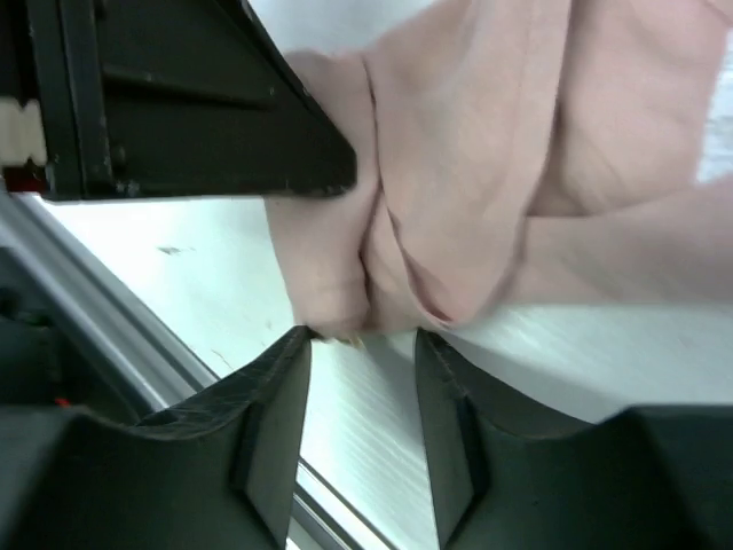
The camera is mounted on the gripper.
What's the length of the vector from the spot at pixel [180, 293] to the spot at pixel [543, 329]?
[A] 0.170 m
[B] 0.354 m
[A]
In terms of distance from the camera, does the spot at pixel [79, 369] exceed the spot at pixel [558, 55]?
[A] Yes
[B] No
[A]
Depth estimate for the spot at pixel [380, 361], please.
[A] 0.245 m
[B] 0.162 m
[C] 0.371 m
[B]
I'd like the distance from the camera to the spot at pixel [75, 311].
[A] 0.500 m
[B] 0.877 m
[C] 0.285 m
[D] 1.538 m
[C]
